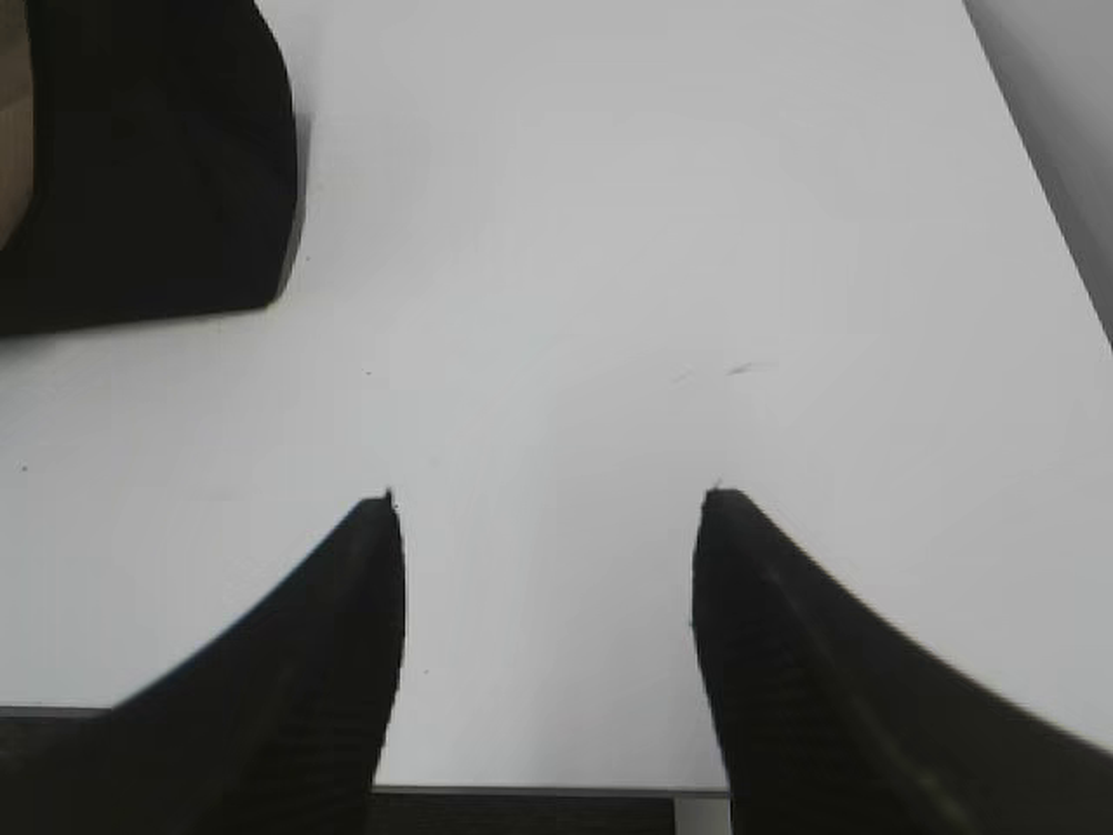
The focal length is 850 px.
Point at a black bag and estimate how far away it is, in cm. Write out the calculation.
Location: (160, 216)
Edges: (35, 167), (296, 167)
Apparent span = 296 − 35 = 261 px
Real span ≈ 11.6 cm
Distance = focal length × real span / apparent span = 850 × 11.6 / 261 = 37.8 cm
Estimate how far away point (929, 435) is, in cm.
35.4
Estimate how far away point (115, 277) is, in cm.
37.7
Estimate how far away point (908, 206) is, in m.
0.424
